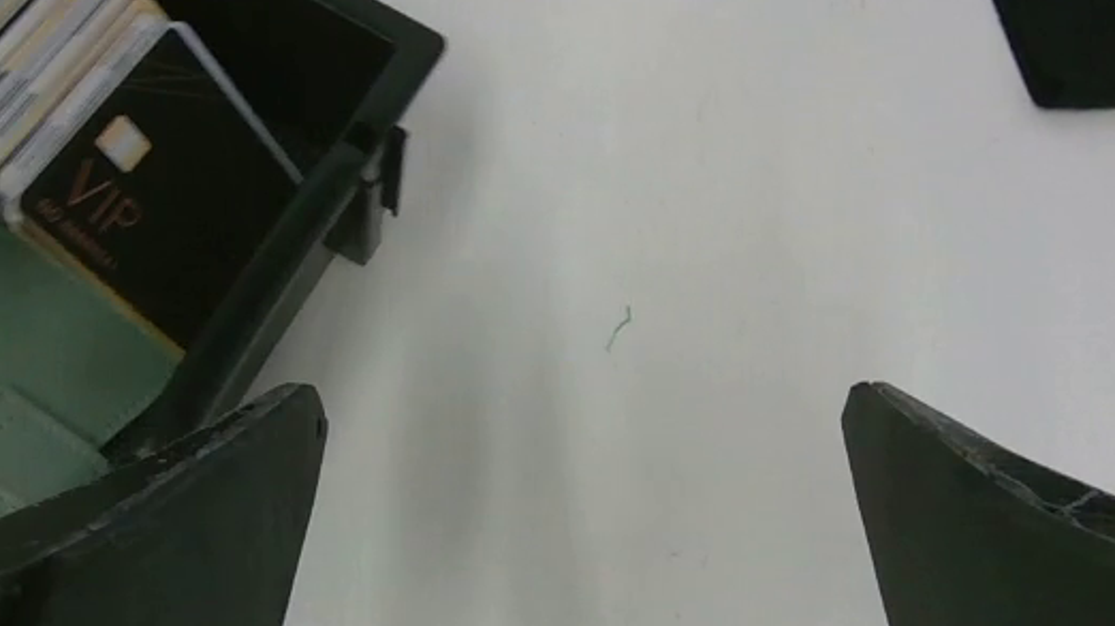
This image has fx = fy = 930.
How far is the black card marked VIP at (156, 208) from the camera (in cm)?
21.8
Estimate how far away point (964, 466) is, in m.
0.104
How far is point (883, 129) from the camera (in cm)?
34.2
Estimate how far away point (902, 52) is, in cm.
35.5
